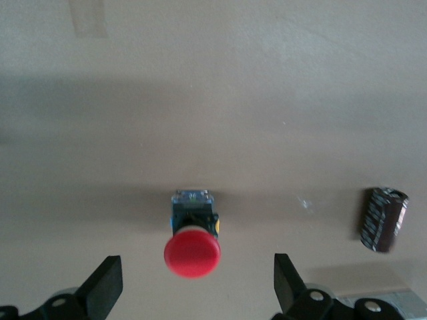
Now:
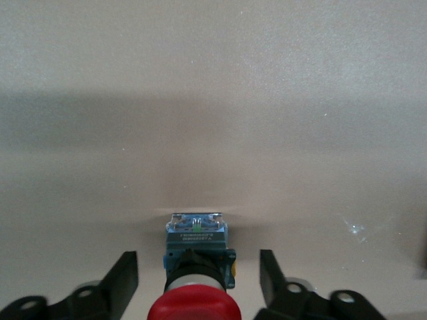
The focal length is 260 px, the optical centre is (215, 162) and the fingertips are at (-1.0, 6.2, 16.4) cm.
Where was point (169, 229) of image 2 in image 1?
[173, 200]
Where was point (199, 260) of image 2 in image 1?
[195, 219]
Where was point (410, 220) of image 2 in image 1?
[345, 198]
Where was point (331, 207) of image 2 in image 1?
[288, 188]
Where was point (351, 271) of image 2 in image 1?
[302, 234]
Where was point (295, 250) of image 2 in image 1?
[261, 218]
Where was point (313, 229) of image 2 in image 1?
[275, 203]
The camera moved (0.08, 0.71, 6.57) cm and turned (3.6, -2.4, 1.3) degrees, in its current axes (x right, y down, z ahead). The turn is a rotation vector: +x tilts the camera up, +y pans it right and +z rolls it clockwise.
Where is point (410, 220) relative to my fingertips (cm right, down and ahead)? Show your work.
Match in image 1: (345, 198)
Lens distortion: small
With the camera's turn undone = (345, 198) rotated by (-3.6, 2.4, -1.3) degrees = (361, 213)
Parallax in x = 361 - 410 = -49 px
Pixels from centre = 361 - 215 = 146 px
Depth = (focal length × move right - pixels from centre × move ahead) / parallax = (260 × 0.08 - 146 × 6.57) / (-49) = (20.8 - 959.22) / (-49) = -938.42 / (-49) = 19.2 cm
Right of the camera ≈ 14.6 cm
Down from the camera ≈ 4.3 cm
Offset = (right, down, depth) - fingertips = (14.6, 4.3, 19.2) - (-1.0, 6.2, 16.4) = (15.6, -1.9, 2.8) cm
Between the fingers? no
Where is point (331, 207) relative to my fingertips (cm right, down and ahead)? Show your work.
Match in image 1: (288, 188)
Lens distortion: small
With the camera's turn undone = (288, 188) rotated by (-3.6, 2.4, -1.3) degrees = (301, 203)
Parallax in x = 301 - 331 = -30 px
Pixels from centre = 301 - 215 = 86 px
Depth = (focal length × move right - pixels from centre × move ahead) / parallax = (260 × 0.08 - 86 × 6.57) / (-30) = (20.8 - 565.02) / (-30) = -544.22 / (-30) = 18.1 cm
Right of the camera = (x - centre x) × depth / focal length = (331 - 215) × 18.1 / 260 = 8.1 cm
Down from the camera = (y - centre y) × depth / focal length = (207 - 162) × 18.1 / 260 = 3.1 cm
Offset = (right, down, depth) - fingertips = (8.1, 3.1, 18.1) - (-1.0, 6.2, 16.4) = (9.1, -3.1, 1.7) cm
Between the fingers? no
